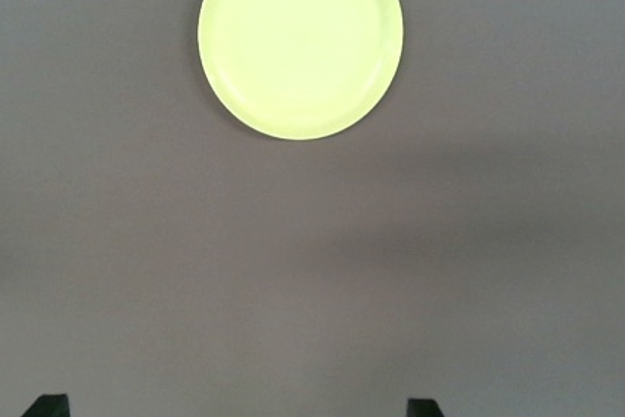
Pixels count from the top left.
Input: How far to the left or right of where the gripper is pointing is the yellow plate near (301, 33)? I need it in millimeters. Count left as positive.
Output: -32
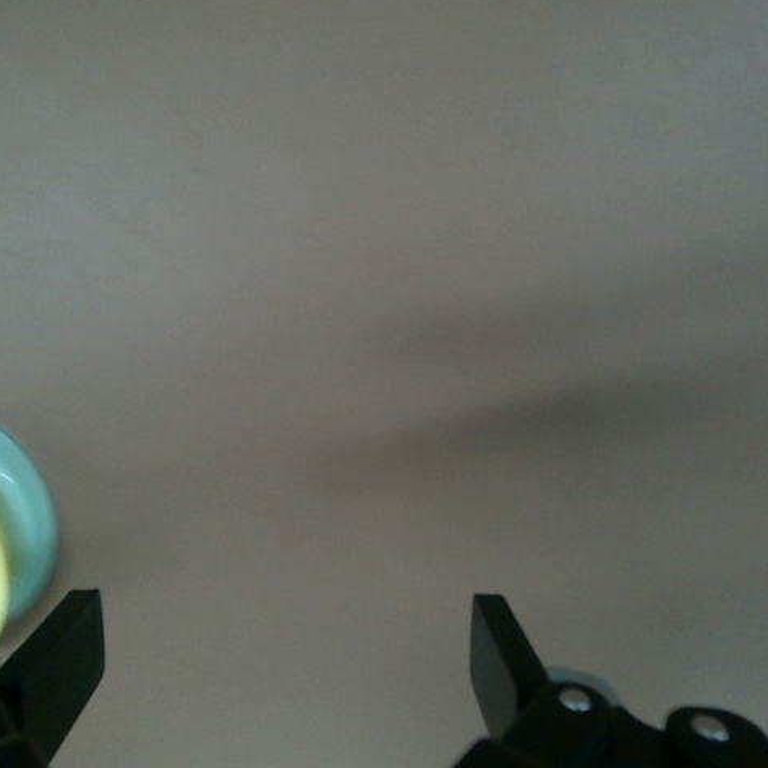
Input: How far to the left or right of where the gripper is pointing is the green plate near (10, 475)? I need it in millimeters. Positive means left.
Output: 200
